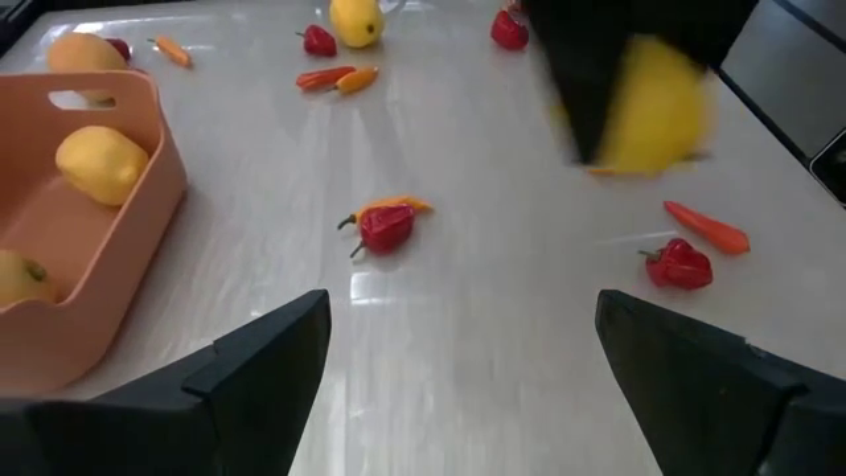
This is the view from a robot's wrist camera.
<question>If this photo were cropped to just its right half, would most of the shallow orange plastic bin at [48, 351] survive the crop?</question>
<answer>No.</answer>
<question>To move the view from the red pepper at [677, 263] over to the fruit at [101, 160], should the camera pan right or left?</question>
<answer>Left.</answer>
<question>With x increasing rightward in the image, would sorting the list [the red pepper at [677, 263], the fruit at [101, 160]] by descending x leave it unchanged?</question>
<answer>Yes.</answer>
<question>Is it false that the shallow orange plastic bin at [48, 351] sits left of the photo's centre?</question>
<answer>No.</answer>
